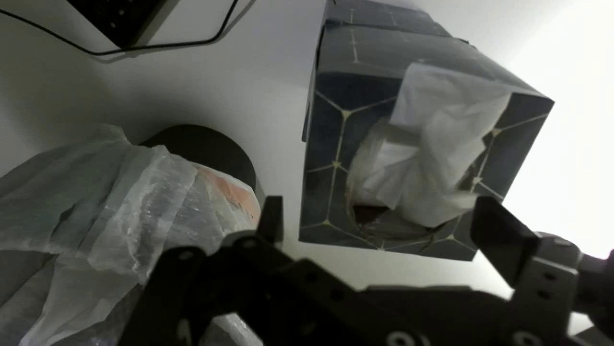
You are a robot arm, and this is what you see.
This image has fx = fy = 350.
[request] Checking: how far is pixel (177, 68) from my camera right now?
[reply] Approx. 43.8 cm.
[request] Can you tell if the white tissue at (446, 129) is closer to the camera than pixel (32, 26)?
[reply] Yes.
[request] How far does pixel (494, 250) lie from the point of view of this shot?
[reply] Approx. 14.2 cm.
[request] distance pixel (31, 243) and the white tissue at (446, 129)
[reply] Approx. 25.4 cm.
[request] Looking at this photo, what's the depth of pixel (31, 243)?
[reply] Approx. 22.3 cm.
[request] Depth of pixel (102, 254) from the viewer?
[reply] Approx. 22.6 cm.
